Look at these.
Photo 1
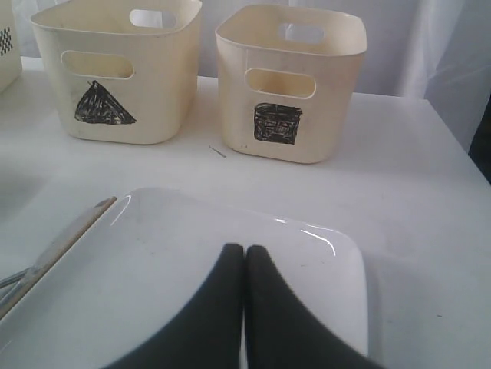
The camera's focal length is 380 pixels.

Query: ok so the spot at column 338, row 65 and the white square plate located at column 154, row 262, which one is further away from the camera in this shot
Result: the spot at column 338, row 65
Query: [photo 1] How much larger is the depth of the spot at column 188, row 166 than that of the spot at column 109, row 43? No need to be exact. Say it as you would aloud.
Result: seven centimetres
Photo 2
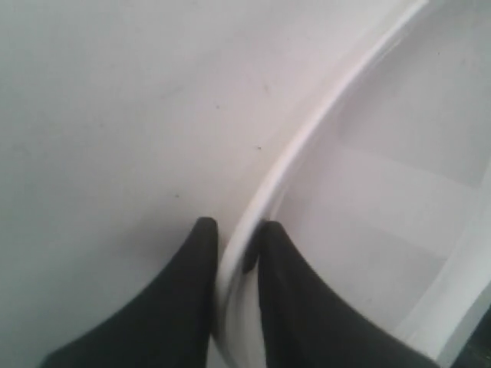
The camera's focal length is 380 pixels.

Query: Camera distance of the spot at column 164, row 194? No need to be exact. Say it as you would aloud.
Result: twelve centimetres
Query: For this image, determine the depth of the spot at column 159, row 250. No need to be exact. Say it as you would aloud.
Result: thirteen centimetres
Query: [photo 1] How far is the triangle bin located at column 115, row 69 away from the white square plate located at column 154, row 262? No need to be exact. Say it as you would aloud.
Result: thirty-one centimetres
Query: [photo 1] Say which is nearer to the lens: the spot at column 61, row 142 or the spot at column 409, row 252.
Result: the spot at column 409, row 252
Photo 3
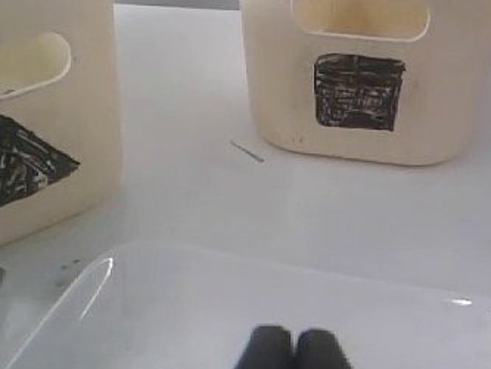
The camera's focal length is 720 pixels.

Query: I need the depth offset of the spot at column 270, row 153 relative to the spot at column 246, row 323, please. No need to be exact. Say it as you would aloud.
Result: fifteen centimetres
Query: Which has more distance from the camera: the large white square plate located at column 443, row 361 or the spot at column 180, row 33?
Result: the spot at column 180, row 33
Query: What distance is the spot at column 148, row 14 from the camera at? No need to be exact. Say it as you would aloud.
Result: seventy-nine centimetres
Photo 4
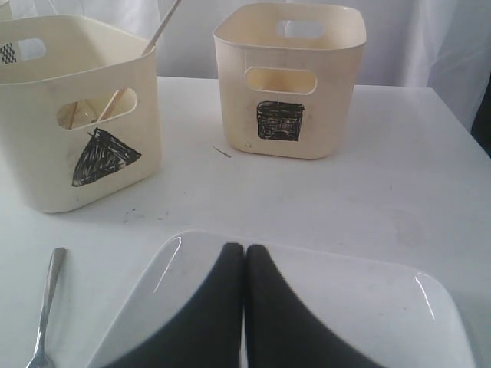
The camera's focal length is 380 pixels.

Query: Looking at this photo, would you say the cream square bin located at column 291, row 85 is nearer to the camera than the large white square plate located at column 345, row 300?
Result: no
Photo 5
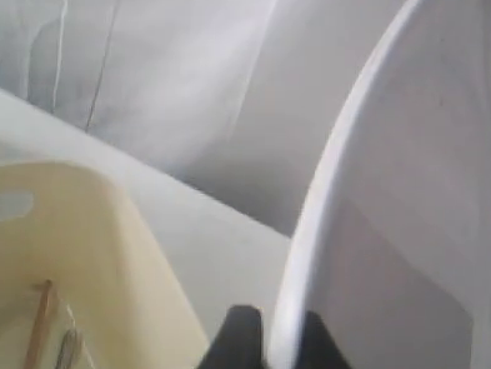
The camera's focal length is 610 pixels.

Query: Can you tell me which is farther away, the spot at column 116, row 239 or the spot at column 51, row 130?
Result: the spot at column 51, row 130
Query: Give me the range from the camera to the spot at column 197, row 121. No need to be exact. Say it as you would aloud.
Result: seventy-one centimetres
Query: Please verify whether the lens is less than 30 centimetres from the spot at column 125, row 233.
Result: no
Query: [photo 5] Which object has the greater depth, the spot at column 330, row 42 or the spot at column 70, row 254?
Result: the spot at column 330, row 42
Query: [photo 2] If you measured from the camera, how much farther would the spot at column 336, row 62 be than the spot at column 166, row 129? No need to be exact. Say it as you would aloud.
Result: four centimetres
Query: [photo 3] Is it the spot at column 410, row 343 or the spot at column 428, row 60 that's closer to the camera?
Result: the spot at column 410, row 343
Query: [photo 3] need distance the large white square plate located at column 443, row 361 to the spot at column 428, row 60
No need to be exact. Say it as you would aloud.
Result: twenty centimetres
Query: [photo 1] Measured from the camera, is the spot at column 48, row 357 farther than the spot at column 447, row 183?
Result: no
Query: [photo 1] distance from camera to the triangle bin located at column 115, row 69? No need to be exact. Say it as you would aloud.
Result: fifty-five centimetres
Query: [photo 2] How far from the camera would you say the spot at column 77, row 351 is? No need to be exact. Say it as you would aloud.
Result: six centimetres
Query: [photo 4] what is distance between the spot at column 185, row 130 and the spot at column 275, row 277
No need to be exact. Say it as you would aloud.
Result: fifty centimetres
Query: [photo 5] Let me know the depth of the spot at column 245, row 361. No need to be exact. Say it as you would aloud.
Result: ten centimetres
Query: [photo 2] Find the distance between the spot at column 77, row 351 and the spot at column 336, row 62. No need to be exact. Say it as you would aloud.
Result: thirteen centimetres
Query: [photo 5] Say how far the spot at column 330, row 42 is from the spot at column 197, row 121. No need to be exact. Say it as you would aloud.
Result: nineteen centimetres
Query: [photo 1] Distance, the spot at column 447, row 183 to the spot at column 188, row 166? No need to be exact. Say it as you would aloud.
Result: thirty-five centimetres
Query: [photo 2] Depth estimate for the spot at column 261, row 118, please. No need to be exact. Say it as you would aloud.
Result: fourteen centimetres
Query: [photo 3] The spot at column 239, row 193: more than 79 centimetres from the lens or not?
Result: no
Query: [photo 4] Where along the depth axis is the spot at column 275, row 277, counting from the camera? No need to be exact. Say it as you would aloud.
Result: nine centimetres
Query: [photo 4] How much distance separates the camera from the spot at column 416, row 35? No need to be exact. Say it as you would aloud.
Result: seventy-four centimetres
